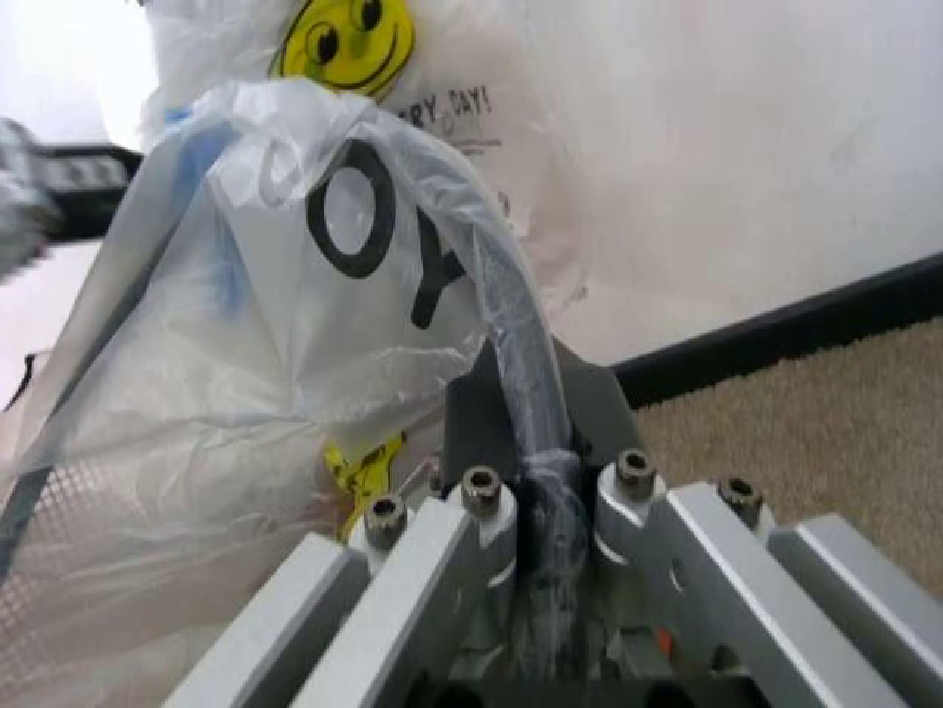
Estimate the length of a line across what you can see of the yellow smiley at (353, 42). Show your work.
Physical size ~ 8.3 cm
Endpoints: (291, 29), (410, 54)
Apparent size = sqrt((410 - 291)**2 + (54 - 29)**2) = 122 px
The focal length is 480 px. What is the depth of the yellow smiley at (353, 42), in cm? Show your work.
Distance = focal length * physical size / apparent size = 480 * 8.3 / 122 = 32.7 cm
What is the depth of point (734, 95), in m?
0.359
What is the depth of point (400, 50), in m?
0.347
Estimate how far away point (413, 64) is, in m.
0.350
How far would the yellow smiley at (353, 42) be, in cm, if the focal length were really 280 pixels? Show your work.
Distance = focal length * physical size / apparent size = 280 * 8.3 / 122 = 19.0 cm
